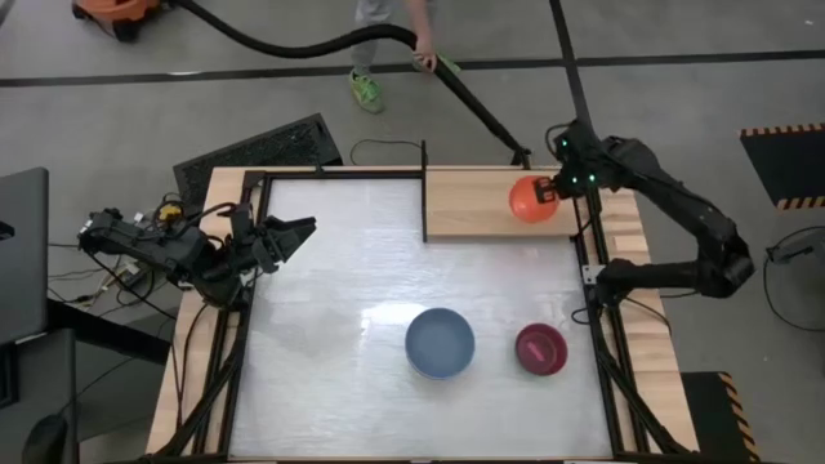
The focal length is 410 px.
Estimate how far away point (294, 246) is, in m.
0.688
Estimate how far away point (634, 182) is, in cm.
70.0
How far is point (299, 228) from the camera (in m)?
0.688
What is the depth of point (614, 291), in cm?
91.4
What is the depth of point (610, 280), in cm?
90.1
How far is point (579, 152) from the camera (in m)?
0.772
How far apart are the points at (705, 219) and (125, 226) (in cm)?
99.0
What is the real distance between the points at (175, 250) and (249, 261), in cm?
11.3
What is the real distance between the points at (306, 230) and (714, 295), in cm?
69.0
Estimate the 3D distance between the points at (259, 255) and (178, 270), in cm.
15.7
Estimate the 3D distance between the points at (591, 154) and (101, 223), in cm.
90.3
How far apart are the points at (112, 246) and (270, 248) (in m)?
0.400
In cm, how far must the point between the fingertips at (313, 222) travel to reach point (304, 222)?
3.1
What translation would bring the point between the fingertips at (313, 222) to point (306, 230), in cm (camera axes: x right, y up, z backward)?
-0.5, -1.4, 3.2
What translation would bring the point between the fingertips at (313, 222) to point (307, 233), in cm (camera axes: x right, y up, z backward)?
-0.4, -2.0, 3.1
